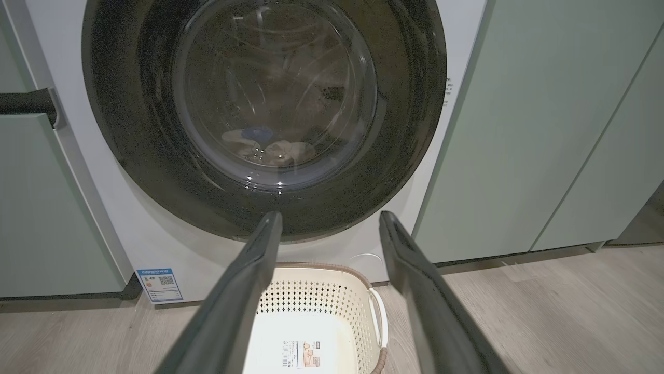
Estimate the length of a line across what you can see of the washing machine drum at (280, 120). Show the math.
Physical span ≈ 45.6 cm
Opposite edges: (97, 120), (438, 120)
Apparent span = 438 − 97 = 341 px
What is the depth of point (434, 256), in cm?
66.0
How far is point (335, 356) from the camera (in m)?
0.525
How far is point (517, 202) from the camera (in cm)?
61.4
